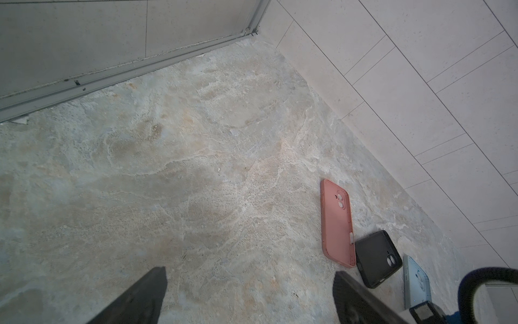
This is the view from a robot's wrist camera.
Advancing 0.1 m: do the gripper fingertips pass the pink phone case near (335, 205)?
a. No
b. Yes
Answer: a. No
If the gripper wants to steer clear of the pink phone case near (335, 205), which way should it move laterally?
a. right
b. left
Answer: b. left
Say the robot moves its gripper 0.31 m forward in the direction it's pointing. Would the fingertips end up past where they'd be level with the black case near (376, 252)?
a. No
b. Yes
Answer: b. Yes
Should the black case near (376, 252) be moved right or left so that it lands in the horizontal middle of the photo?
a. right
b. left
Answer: b. left
